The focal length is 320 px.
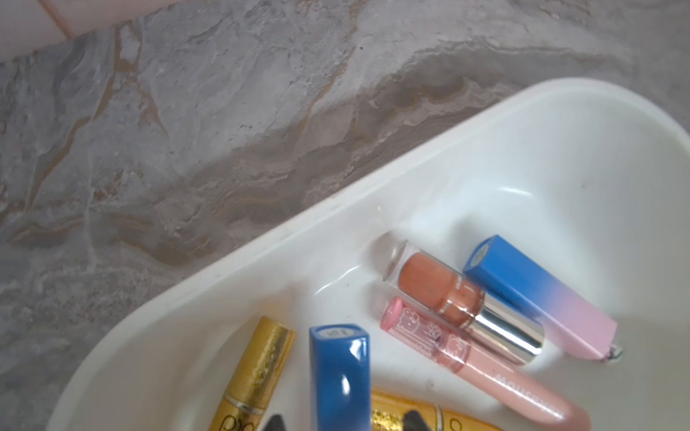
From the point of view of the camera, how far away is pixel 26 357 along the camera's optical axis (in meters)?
0.136

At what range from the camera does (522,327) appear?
0.142 metres

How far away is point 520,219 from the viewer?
0.586 ft

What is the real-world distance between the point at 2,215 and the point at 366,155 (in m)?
0.185

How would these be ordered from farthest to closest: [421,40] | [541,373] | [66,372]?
[421,40]
[541,373]
[66,372]

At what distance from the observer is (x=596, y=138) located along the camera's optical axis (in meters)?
0.139

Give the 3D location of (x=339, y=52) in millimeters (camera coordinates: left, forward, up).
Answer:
(4, 203, 92)

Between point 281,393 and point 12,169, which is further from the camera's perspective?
point 12,169

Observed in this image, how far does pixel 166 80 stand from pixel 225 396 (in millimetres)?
162

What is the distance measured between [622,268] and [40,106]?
1.022ft

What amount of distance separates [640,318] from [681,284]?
0.029 m

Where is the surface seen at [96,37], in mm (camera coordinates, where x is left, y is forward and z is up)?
(142, 190, 95)

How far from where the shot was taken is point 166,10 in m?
0.201

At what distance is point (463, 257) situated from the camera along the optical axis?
169 mm

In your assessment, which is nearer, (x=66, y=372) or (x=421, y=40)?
(x=66, y=372)

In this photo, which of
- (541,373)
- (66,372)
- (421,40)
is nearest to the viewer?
(66,372)

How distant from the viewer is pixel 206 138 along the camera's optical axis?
177mm

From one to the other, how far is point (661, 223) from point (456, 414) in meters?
0.118

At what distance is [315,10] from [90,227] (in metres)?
0.174

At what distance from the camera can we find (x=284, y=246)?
0.331 feet

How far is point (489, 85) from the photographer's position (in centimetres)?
20.7

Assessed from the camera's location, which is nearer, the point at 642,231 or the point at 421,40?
the point at 642,231

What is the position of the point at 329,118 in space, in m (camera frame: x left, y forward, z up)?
(0.009, 0.189, 0.051)
